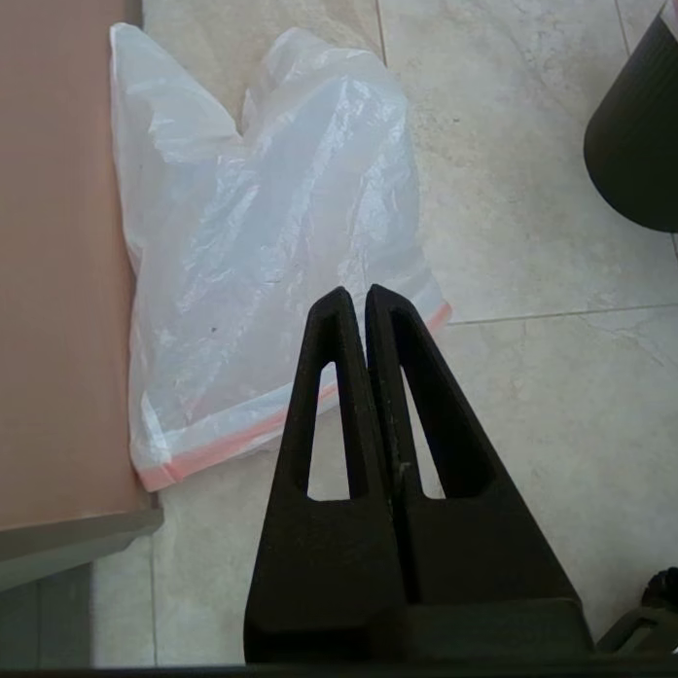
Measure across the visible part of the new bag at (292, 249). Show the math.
Real size: about 27.2 cm
Edge pixels: (131, 258), (419, 242)
Size in the image = sqrt((419 - 131)^2 + (258 - 242)^2) = 288 px
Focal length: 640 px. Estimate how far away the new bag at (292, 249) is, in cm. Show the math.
Depth = focal length * real size / size in the image = 640 * 27.2 / 288 = 60.4 cm
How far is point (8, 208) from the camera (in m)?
0.38
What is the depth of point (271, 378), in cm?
57.8
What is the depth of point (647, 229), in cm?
73.6
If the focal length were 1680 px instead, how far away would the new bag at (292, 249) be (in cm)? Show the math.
Depth = focal length * real size / size in the image = 1680 * 27.2 / 288 = 158.7 cm
